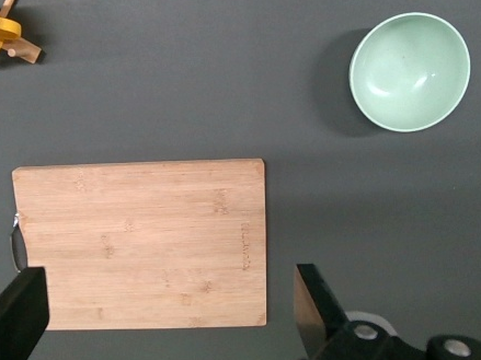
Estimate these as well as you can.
Prompt: Any idea how wide the board @ column 144, row 245 is?
Response: About 12.7 in.

Prompt: From this vantage point, how far off is the board @ column 144, row 245?
Response: Depth: 22.5 in.

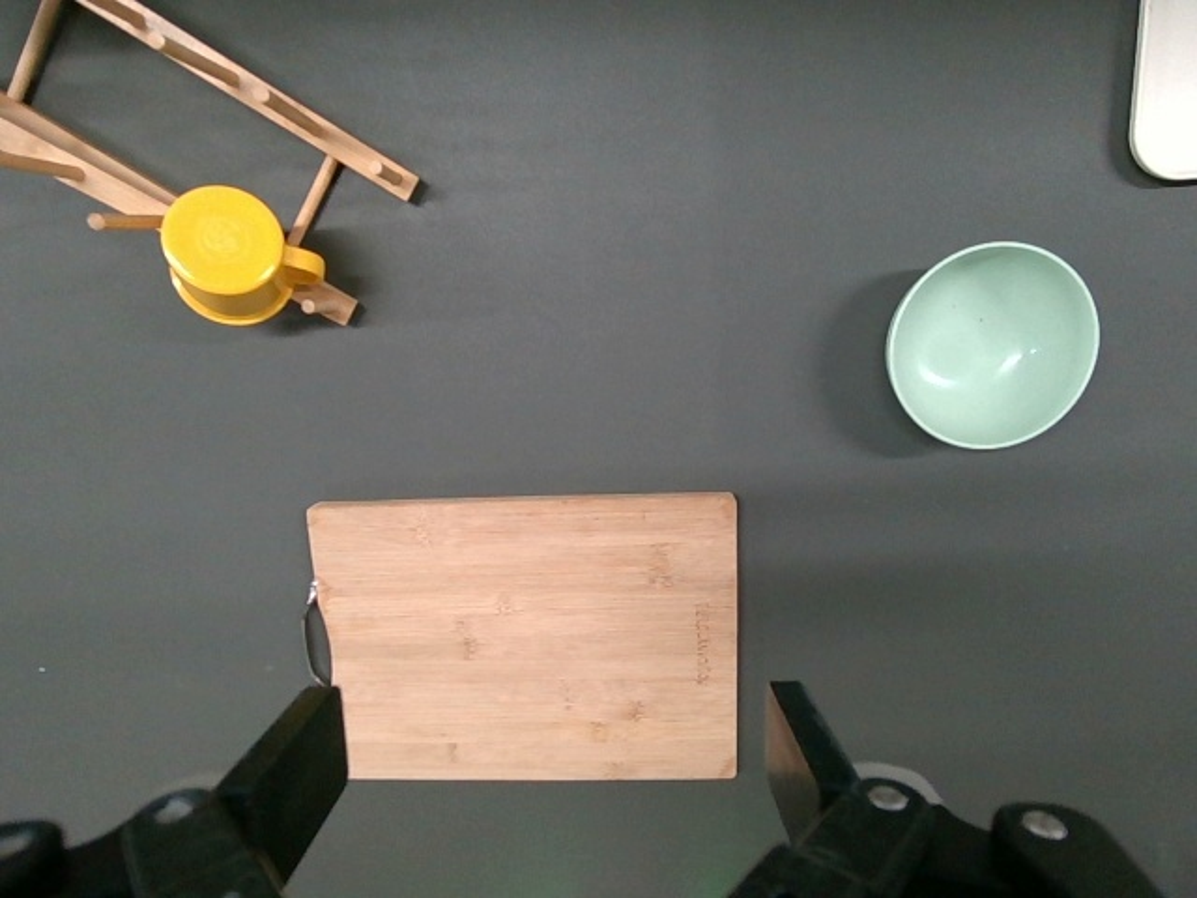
Prompt: From this vantage point, how far off is the board @ column 530, row 637?
Response: Depth: 22.5 in.

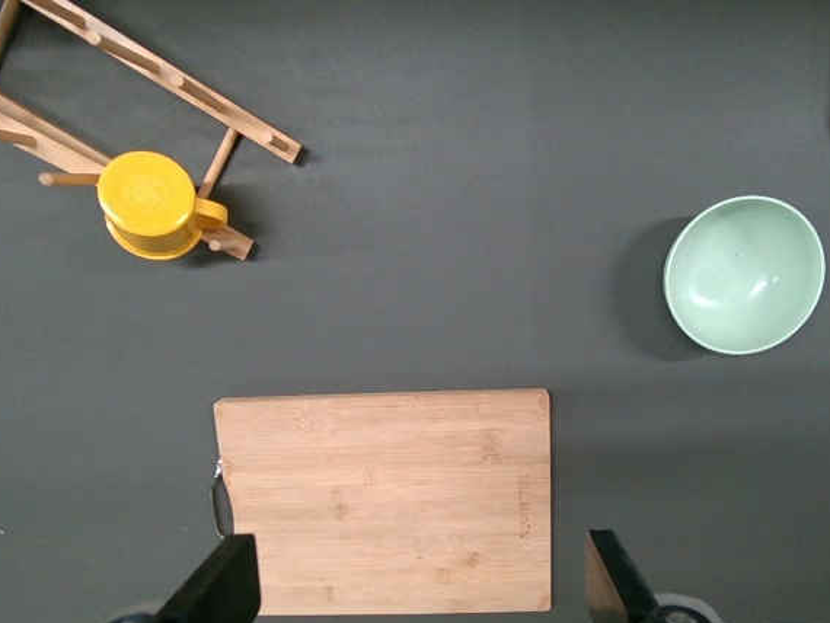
Prompt: From this vantage point, how far off is the board @ column 386, row 502?
Response: Depth: 22.5 in.

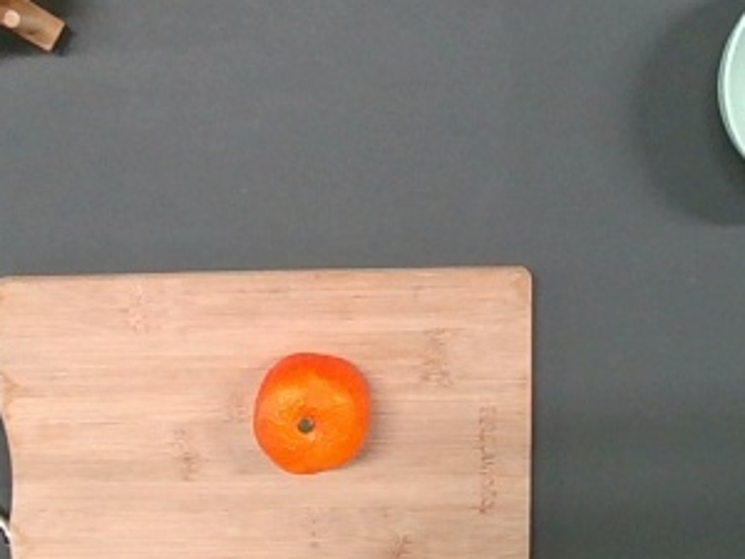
Prompt: From this vantage point, how far off is the orange @ column 311, row 408?
Response: Depth: 21.0 in.

